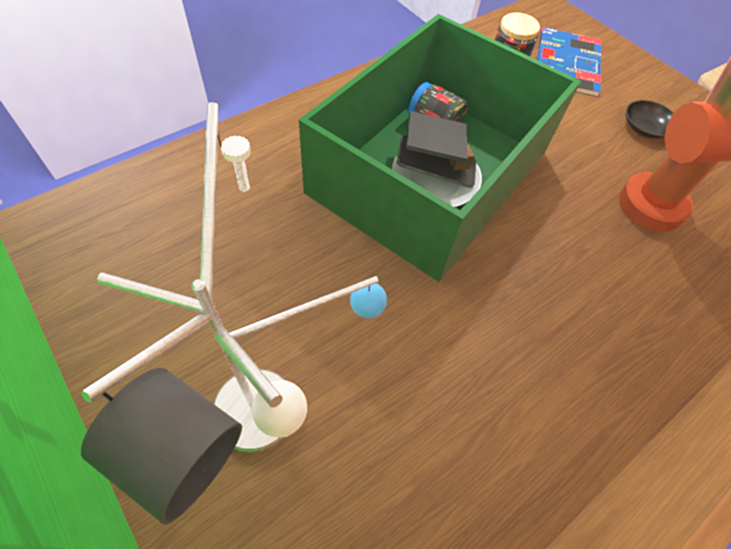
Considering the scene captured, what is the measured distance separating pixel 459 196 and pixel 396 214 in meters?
0.195

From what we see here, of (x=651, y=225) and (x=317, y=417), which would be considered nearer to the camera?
(x=317, y=417)

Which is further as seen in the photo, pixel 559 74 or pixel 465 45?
pixel 465 45

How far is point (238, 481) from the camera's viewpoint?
0.626 metres

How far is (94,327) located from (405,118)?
0.698 meters

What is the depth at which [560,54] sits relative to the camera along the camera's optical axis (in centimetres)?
115.0

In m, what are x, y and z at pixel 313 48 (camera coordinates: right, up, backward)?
(-0.276, 1.208, -2.574)

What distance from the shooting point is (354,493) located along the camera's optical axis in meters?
0.627

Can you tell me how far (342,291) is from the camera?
487 millimetres

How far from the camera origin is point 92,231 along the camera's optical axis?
816mm

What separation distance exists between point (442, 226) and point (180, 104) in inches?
70.65

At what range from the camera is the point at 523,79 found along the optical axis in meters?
0.896

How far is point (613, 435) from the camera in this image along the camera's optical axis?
68.9cm

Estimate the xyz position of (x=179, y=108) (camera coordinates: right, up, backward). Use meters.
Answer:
(-0.811, 0.723, -2.103)

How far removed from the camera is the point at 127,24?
172.9cm

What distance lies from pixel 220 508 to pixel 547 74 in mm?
864

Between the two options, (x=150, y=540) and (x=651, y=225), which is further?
(x=651, y=225)
